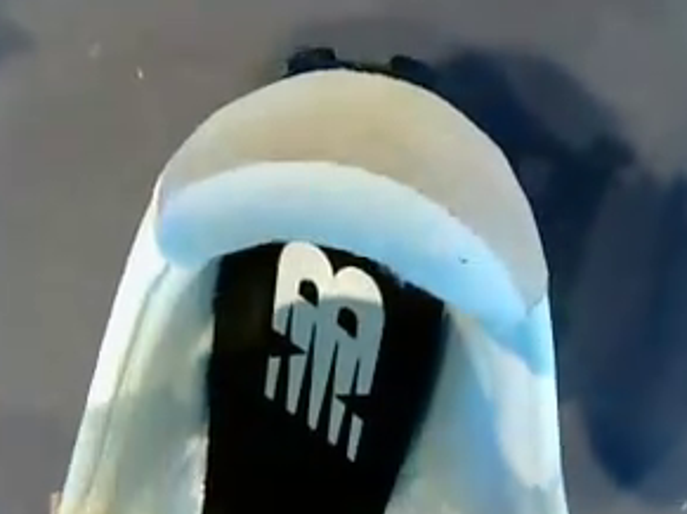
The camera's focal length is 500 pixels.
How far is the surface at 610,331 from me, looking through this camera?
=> 17.1 centimeters
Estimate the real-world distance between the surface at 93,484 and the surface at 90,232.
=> 10.7 centimeters
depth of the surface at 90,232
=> 16.6 centimeters
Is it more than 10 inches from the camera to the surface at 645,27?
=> No
